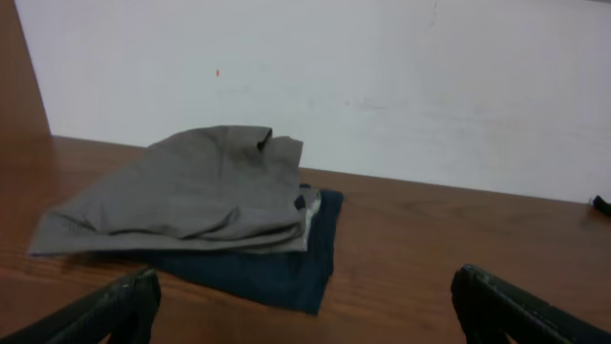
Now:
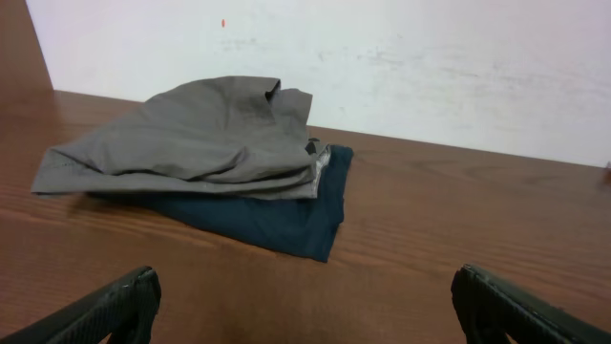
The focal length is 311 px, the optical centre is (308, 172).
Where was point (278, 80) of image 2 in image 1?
[269, 129]
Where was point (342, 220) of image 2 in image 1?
[332, 268]
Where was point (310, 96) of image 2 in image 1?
[301, 143]
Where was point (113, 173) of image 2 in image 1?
[108, 232]
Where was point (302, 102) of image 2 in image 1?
[293, 150]
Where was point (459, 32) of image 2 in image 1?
[440, 81]
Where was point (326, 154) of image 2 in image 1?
[317, 200]
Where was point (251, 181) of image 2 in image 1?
[243, 237]
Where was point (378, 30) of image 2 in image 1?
[364, 79]
